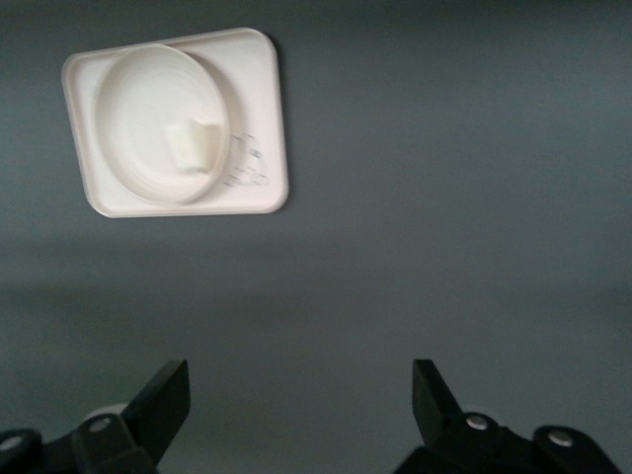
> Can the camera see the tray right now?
Yes
